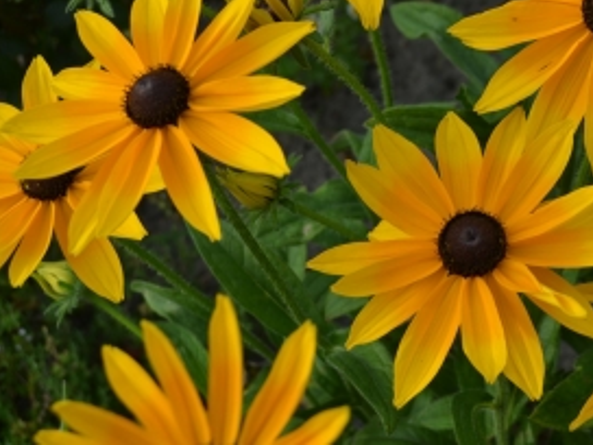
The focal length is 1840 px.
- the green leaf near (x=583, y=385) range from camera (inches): 21.0
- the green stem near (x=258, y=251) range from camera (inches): 19.1
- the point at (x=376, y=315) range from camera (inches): 18.3
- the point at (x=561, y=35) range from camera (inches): 19.2
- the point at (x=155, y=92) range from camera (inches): 17.9
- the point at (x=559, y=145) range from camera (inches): 18.5
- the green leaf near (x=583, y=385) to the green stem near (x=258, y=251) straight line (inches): 4.3
